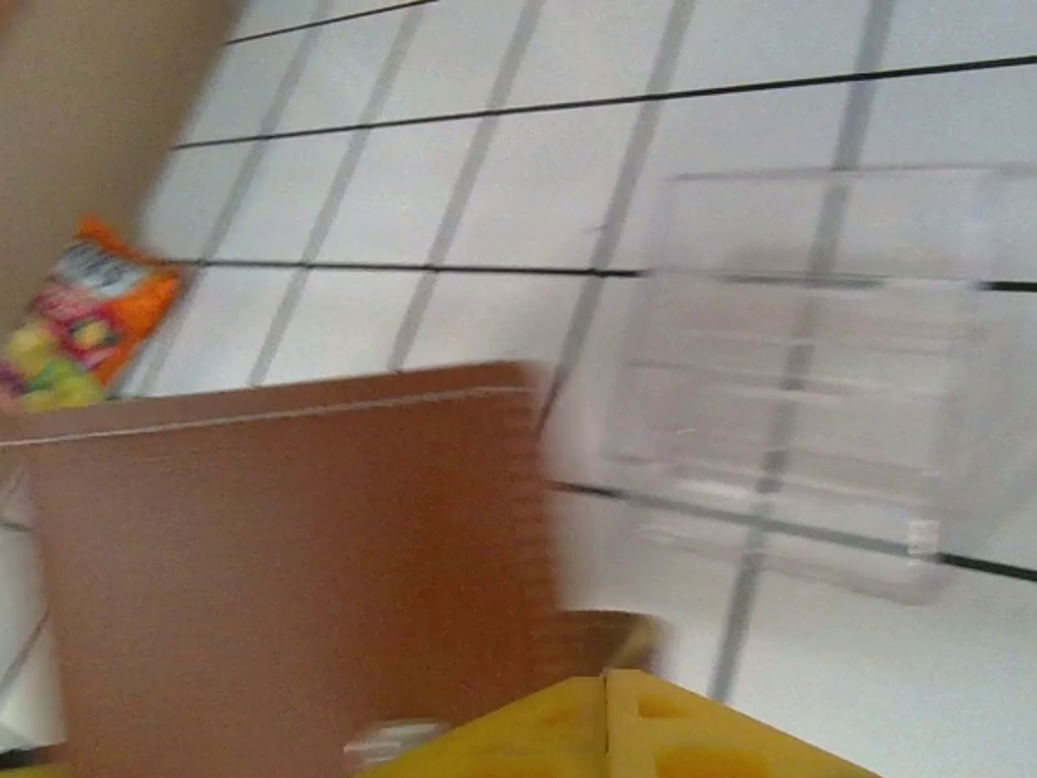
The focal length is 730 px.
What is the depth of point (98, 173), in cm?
57.0
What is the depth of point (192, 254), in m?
0.488
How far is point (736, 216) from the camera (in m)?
0.311
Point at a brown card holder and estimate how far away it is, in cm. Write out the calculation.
Pixel: (287, 569)
Endpoints: (59, 659), (554, 580)
Size in the image = √((554 - 59)² + (659 - 580)²) = 501 px
Actual size ≈ 6.7 cm
Depth = focal length × actual size / size in the image = 730 × 6.7 / 501 = 9.8 cm
